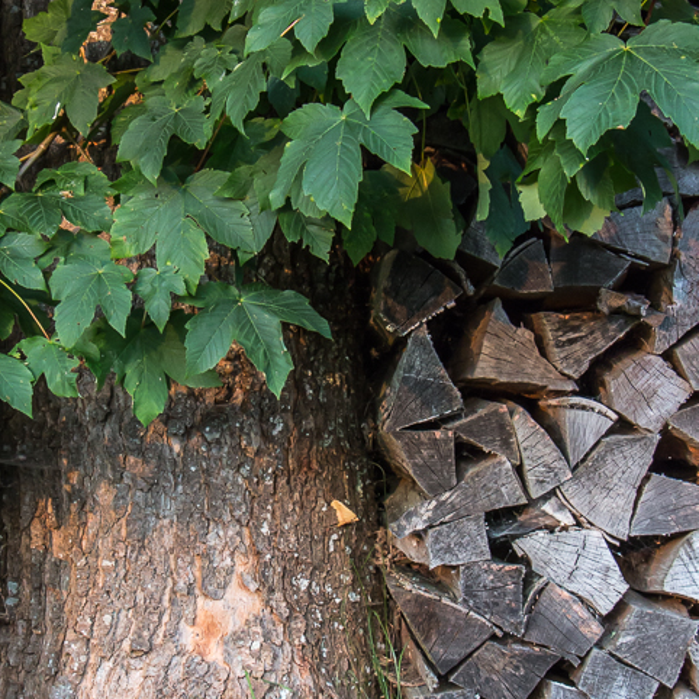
How far from the camera would you say the split log at (505, 357) is? Answer: 1.28 m
Could you work out the distance between the surface at (155, 586) and the split log at (505, 357)? Answer: 0.48 m
For this image, determine the depth of the surface at (57, 519). Answer: 1.35 m
need distance the surface at (57, 519) to the surface at (118, 499) Answer: 0.08 m
